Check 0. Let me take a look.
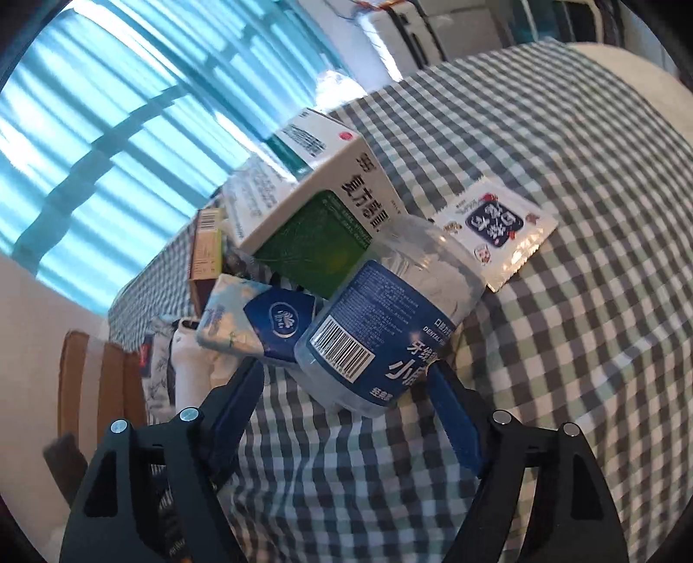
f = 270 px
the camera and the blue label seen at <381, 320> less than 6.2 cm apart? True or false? False.
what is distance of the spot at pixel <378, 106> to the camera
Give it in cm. 24 cm.
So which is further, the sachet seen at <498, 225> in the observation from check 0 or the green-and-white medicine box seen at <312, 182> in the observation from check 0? The sachet lies farther out.
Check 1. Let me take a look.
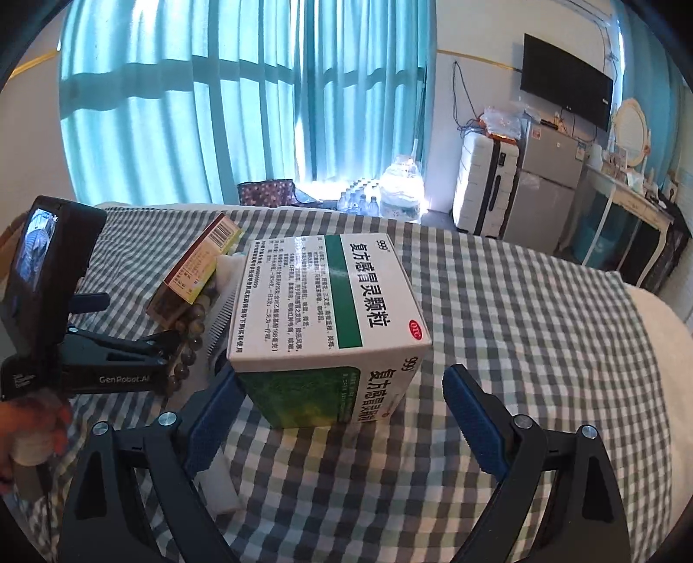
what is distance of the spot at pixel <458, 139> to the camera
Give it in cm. Estimated at 139 cm.
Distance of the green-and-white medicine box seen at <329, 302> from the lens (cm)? About 11 cm.
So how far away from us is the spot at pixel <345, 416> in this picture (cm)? Looks like 14 cm.
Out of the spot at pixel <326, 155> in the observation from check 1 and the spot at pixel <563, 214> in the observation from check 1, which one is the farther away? Looks like the spot at pixel <326, 155> in the observation from check 1.
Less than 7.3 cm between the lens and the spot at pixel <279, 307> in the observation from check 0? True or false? False.
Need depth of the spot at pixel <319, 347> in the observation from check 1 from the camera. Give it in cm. Approximately 9 cm.
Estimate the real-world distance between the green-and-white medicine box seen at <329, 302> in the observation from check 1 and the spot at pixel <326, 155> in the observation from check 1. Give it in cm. Somewhere around 196 cm.
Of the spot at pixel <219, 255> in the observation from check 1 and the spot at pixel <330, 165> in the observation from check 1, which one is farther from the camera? The spot at pixel <330, 165> in the observation from check 1 is the more distant one.
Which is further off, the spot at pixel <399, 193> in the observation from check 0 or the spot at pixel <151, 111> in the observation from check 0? The spot at pixel <151, 111> in the observation from check 0 is deeper.
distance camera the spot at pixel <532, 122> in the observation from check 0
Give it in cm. About 15 cm.
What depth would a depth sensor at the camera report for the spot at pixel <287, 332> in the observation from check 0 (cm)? It's about 16 cm away.
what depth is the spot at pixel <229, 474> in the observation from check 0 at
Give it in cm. Around 17 cm.
